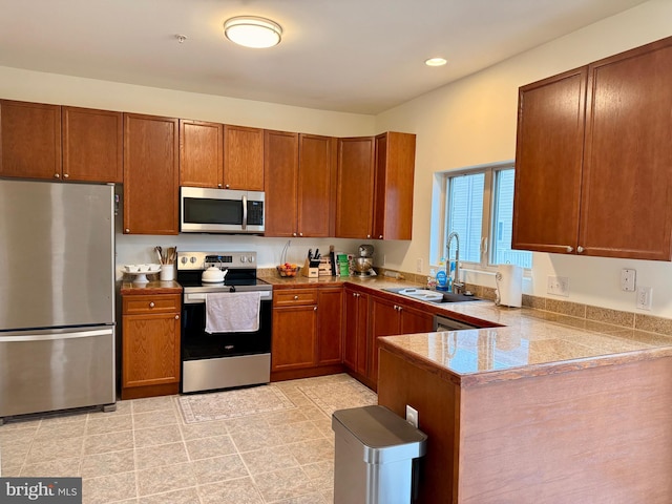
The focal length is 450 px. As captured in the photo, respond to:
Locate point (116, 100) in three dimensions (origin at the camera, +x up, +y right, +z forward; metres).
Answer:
(1.32, -1.91, 3.90)

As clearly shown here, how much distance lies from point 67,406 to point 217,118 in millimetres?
2717

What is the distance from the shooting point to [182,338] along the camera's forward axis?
363 centimetres

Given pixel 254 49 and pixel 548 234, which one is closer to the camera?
pixel 548 234

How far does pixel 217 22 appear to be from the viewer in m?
2.70

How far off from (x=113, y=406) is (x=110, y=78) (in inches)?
105

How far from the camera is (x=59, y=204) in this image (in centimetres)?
310

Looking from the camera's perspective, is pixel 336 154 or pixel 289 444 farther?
pixel 336 154

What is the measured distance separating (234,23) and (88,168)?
1.76 metres

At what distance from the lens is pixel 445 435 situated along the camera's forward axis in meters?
1.57

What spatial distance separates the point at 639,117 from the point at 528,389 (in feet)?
4.35

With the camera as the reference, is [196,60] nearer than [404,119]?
Yes

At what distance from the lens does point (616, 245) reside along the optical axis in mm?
2098

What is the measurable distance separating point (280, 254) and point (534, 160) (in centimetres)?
272

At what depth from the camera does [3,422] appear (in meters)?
3.07

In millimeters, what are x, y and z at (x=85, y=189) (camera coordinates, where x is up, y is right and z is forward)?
(440, -1762, 3166)

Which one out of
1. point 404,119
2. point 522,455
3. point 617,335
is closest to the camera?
point 522,455

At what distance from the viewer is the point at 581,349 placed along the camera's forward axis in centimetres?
189

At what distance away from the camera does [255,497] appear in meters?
2.32

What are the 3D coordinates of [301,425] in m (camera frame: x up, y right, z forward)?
(-1.22, -0.24, 3.15)

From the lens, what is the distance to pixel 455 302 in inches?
123

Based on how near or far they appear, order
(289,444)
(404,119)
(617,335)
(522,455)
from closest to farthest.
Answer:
(522,455)
(617,335)
(289,444)
(404,119)

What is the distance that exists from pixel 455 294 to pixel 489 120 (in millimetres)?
1329
